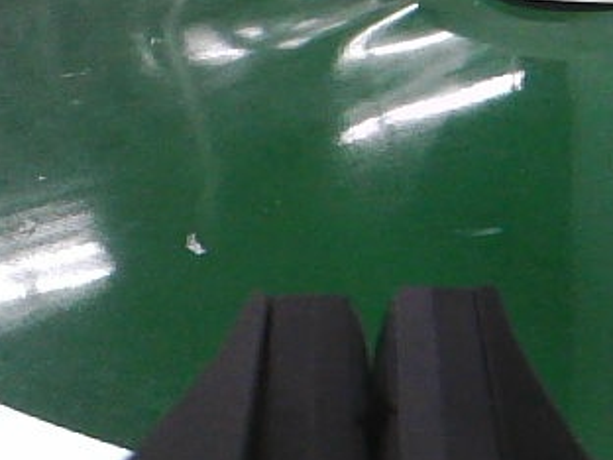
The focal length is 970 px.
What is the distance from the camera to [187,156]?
1.811 ft

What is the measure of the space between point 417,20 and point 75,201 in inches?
11.69

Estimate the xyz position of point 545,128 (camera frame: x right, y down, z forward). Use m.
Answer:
(0.130, -0.055, 0.519)

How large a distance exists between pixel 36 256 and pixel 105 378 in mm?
111

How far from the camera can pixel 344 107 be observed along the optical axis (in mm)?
579

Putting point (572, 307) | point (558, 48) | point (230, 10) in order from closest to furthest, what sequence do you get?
point (572, 307)
point (558, 48)
point (230, 10)

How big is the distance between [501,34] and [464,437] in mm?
586

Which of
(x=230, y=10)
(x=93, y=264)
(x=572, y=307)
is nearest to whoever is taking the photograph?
(x=572, y=307)

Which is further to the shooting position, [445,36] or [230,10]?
[230,10]

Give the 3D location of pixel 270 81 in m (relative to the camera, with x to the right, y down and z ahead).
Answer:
(-0.023, -0.097, 0.629)

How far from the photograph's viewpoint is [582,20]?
64.2cm

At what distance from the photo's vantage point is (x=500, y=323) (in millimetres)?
110

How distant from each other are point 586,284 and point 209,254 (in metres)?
0.17

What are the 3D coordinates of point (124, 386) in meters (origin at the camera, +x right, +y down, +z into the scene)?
(-0.068, 0.058, 0.385)

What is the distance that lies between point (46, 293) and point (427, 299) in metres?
0.36

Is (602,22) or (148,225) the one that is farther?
(602,22)

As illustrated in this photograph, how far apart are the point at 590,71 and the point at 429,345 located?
505mm

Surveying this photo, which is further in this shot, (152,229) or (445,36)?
(445,36)

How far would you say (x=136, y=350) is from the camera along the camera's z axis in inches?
15.85

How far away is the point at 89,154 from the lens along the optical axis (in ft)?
1.87

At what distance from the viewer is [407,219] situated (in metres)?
0.46

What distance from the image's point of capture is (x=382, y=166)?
0.51 meters

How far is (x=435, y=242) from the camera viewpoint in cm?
43.9
